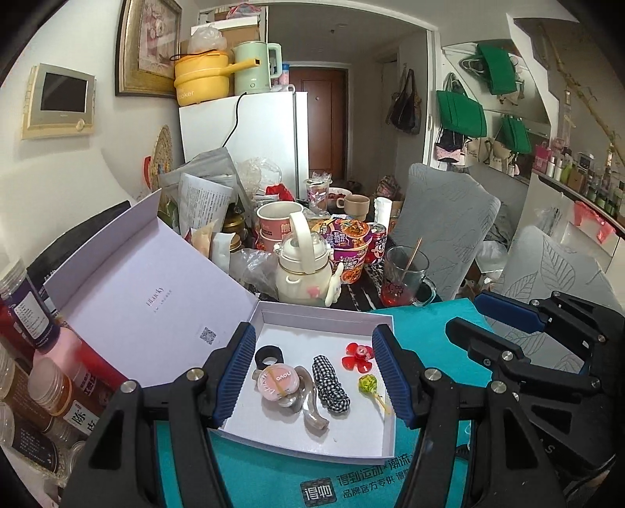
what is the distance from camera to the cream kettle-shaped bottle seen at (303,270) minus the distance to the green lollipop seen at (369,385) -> 66 mm
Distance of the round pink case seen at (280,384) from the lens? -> 276 mm
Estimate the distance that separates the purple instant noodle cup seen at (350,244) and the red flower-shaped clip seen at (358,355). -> 219 mm
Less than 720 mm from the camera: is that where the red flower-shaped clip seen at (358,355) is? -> yes
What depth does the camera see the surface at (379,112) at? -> 2466 mm
